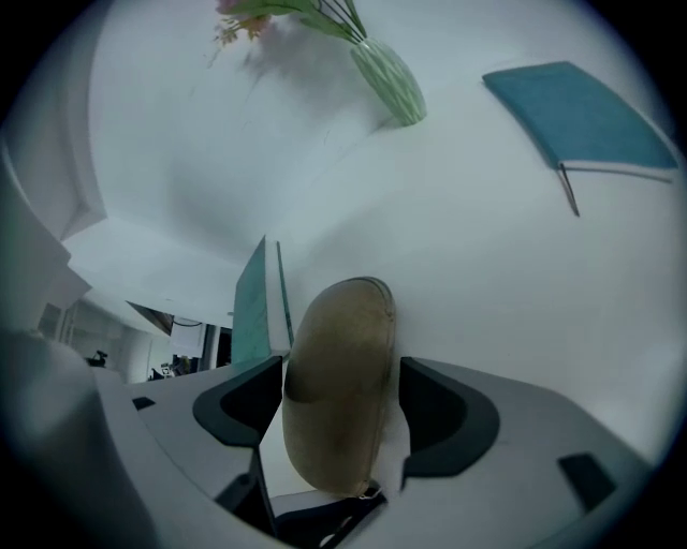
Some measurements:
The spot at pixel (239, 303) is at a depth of 30.1 centimeters.
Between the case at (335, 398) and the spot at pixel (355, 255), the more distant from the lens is the spot at pixel (355, 255).
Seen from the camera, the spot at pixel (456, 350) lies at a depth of 8.2 centimeters.
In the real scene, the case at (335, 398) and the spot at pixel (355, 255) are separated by 12.7 centimeters, point to point.
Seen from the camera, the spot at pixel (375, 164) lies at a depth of 19.0 centimeters.
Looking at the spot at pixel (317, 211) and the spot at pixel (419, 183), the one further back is the spot at pixel (317, 211).
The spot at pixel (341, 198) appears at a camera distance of 21.8 centimeters.
